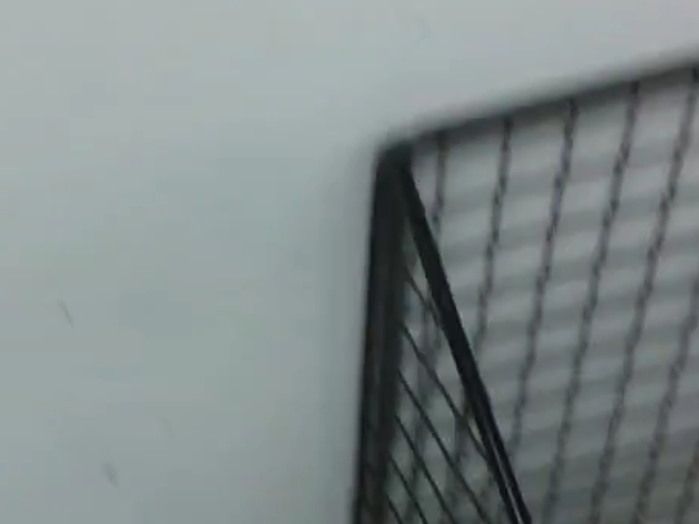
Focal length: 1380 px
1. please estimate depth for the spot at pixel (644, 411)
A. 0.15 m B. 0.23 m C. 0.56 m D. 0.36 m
D
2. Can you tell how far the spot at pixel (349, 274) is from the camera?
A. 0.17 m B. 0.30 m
B
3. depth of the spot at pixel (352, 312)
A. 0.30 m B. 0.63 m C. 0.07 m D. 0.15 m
A
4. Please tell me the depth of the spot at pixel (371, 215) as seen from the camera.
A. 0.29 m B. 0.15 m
A
